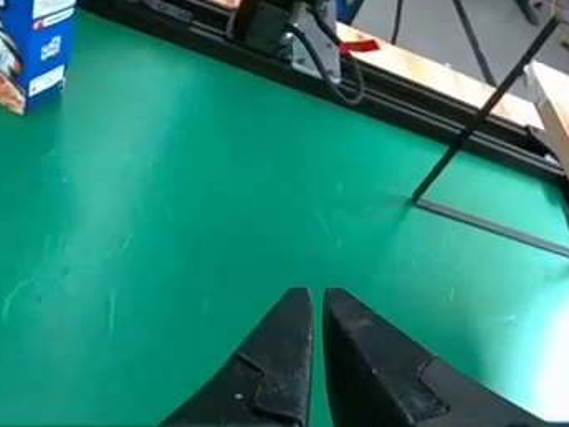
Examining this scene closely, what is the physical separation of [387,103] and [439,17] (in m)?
2.91

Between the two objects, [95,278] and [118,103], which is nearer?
[95,278]

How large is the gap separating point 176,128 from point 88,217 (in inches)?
4.63

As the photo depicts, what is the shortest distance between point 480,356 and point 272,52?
317mm

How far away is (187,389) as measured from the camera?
0.28 metres

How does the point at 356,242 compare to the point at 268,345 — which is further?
the point at 356,242

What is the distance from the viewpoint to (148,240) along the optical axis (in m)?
0.33

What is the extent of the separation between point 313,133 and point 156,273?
0.22m

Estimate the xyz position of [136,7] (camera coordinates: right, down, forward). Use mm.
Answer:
(-130, -181, 472)

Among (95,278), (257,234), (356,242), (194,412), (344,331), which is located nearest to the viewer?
(194,412)

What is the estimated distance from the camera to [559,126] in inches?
12.75

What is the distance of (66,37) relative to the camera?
35.4cm

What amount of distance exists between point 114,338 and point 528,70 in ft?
1.03

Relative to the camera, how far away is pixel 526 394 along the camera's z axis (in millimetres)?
366

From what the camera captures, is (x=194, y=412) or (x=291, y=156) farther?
(x=291, y=156)

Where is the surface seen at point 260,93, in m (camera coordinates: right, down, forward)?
(-0.022, -0.109, 0.493)

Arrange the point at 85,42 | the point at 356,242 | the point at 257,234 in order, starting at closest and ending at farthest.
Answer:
the point at 257,234 → the point at 356,242 → the point at 85,42

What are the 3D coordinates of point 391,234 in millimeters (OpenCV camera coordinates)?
(84, 17, 429)

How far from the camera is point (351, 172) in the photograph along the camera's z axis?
1.517ft

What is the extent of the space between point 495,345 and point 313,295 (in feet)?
0.47

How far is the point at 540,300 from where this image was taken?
44.5 cm

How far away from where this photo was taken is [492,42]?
125.56 inches

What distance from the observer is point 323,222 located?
40.7cm
